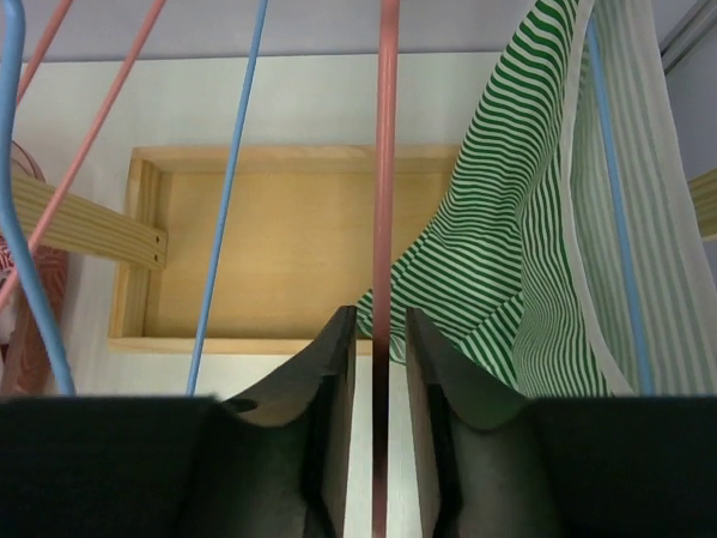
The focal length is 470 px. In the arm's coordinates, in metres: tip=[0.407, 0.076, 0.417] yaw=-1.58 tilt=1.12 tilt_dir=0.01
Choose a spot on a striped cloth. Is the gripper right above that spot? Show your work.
Striped cloth: pixel (544, 289)
Spot straight below the gripper: (394, 356)
Offset right in the picture ≈ 0.106 m
Offset up in the picture ≈ 0.038 m
Picture right, in the arm's axes = (cos(yaw), sin(yaw)) = (cos(-1.58), sin(-1.58)) = (-0.009, -1.000)
Picture up, in the arm's axes = (-sin(yaw), cos(yaw)) = (1.000, -0.009)
Move = offset right × picture right + offset up × picture up = 0.106 × (-0.009, -1.000) + 0.038 × (1.000, -0.009) = (0.037, -0.106) m
New position = tip + move = (0.407, 0.076) + (0.037, -0.106) = (0.444, -0.030) m
Length of the move = √(0.037² + (-0.106)²) = 0.112 m
Lined up (within 0.02 m)? 0.112 ≥ 0.02, so no
